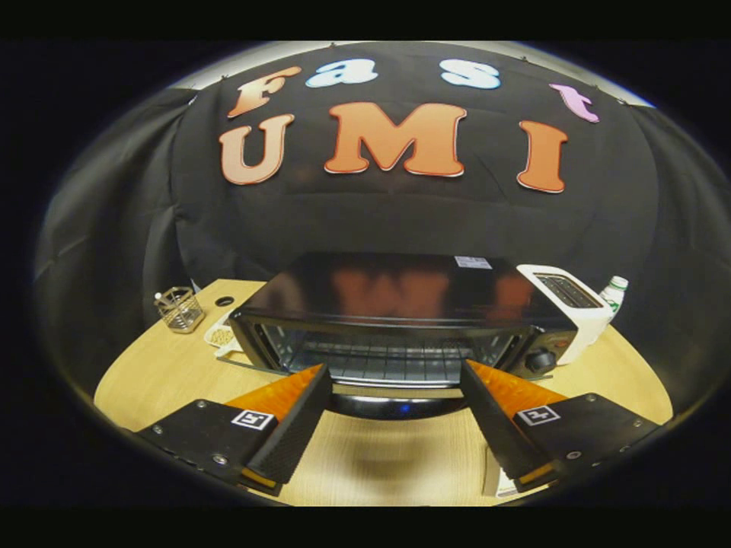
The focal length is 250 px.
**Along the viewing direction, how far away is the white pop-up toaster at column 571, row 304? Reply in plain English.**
Measured from the camera, the white pop-up toaster at column 571, row 304 is 0.289 m away.

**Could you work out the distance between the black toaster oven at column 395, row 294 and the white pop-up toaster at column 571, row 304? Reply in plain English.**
The segment joining the black toaster oven at column 395, row 294 and the white pop-up toaster at column 571, row 304 has a length of 0.288 m.

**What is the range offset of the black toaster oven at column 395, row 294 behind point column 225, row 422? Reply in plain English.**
The camera's distance to the black toaster oven at column 395, row 294 is greater than its distance to point column 225, row 422 by 0.209 m.

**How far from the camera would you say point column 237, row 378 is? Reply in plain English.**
Point column 237, row 378 lies at roughly 0.361 m from the camera.

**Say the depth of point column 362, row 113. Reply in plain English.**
Point column 362, row 113 sits 0.539 m from the camera.

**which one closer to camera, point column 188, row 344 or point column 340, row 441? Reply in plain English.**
From the camera's viewpoint, the closer of point column 188, row 344 and point column 340, row 441 is point column 340, row 441.

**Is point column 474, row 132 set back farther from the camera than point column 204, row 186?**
No

